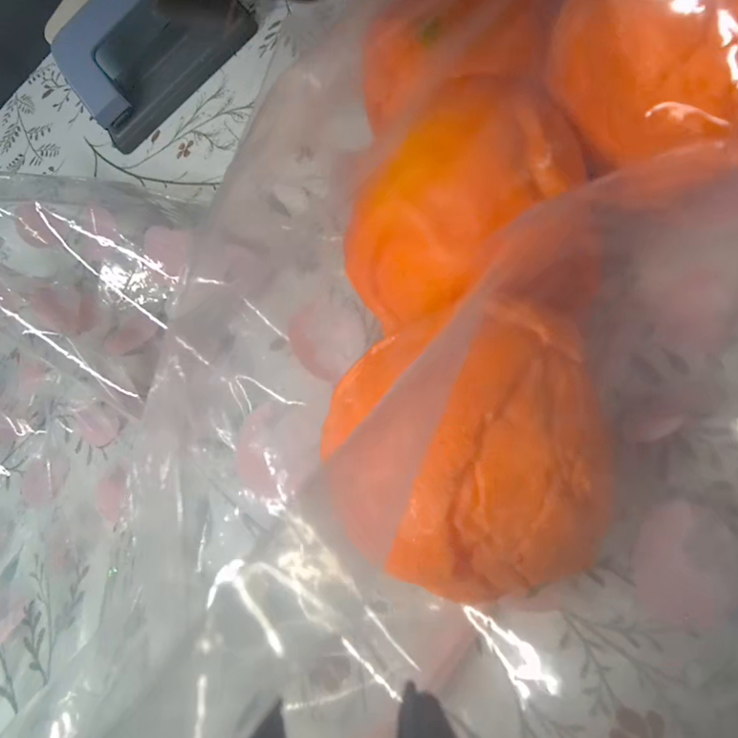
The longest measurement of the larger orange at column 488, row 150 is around 2.9 inches.
